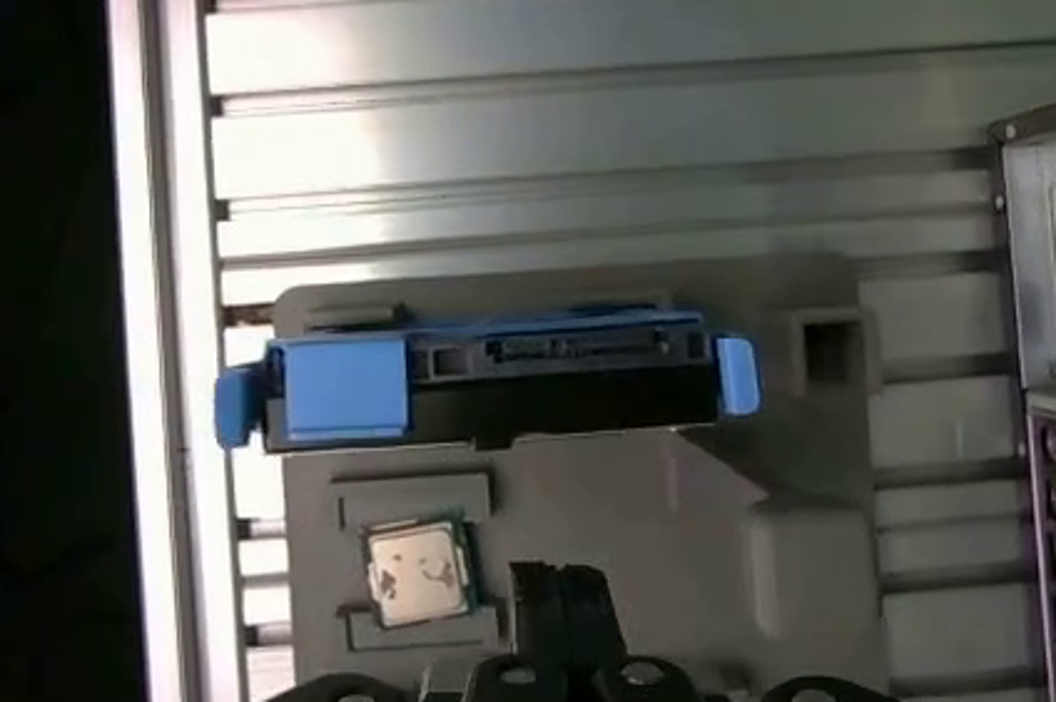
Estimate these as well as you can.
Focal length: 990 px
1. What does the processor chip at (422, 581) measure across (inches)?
around 1.3 in
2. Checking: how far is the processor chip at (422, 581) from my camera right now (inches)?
around 13.6 in
